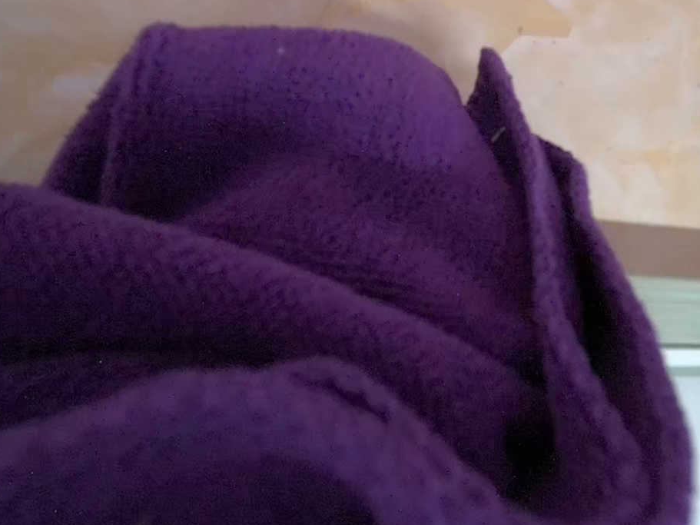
Depth to the surface at (671, 257), please. 13 centimeters
Please estimate how far the surface at (670, 163) lies from the surface at (605, 44). 4 centimeters
Let me know the depth of the surface at (685, 206). 13 centimeters
Range to the surface at (670, 163)? 13 centimeters
How much distance lies between the surface at (685, 206) and the surface at (605, 201), point to point? 3 centimeters
